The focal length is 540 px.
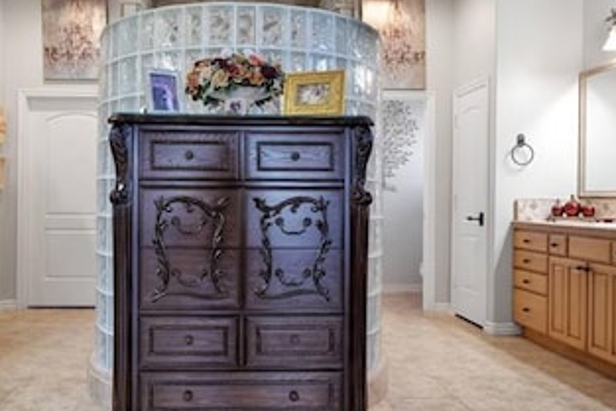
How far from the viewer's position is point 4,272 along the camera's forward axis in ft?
15.3

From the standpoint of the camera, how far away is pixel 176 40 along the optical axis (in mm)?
2634

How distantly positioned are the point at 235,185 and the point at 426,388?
6.06 ft

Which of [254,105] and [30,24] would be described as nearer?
[254,105]

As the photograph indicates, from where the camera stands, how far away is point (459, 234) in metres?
5.10

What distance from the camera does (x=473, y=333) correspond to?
180 inches

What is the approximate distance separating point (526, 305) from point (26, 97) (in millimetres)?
4642

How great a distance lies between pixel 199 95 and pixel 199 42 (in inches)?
20.7

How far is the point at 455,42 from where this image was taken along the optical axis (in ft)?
17.1

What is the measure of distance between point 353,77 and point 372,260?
99cm

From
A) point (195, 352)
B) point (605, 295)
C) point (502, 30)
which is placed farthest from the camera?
point (502, 30)

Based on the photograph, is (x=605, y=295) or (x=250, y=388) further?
(x=605, y=295)

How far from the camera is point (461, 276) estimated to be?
16.7 feet

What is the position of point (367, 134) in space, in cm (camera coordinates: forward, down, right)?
(214, -28, 22)

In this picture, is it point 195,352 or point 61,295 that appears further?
point 61,295

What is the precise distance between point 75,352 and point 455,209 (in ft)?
11.5

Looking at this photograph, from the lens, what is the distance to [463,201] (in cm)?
505

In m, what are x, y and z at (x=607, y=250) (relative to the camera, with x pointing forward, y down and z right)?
(3.59, 0.27, 1.79)

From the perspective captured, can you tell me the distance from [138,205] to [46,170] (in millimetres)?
3364

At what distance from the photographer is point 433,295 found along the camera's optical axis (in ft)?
17.4

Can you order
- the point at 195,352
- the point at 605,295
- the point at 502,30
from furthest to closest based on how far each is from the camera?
the point at 502,30 → the point at 605,295 → the point at 195,352

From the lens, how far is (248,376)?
2.10m

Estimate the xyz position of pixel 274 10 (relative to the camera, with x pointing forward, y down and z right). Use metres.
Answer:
(2.66, -0.98, -0.18)
